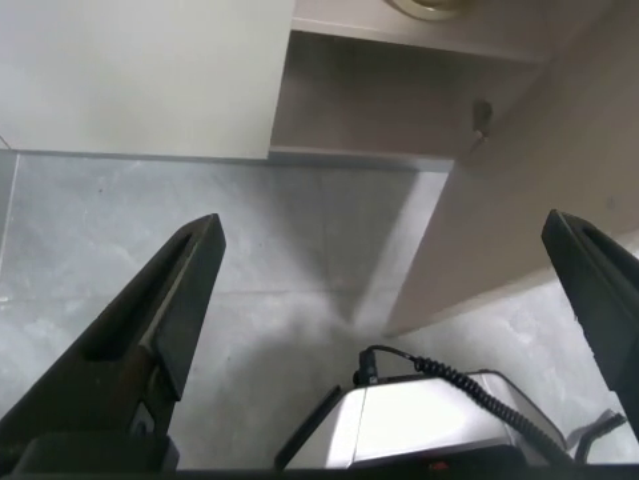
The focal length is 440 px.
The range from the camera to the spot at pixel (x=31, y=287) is 28.4 inches.
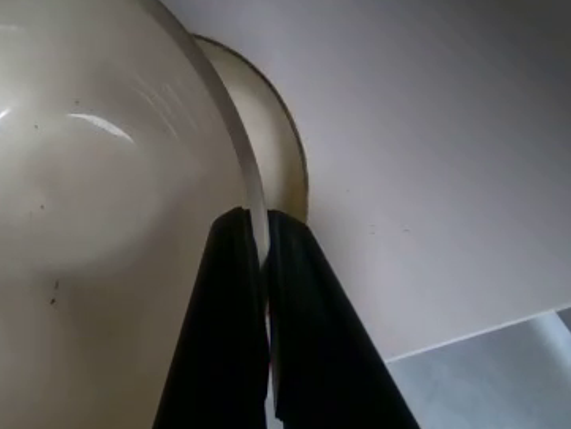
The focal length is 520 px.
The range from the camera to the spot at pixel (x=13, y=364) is 6.4 inches.
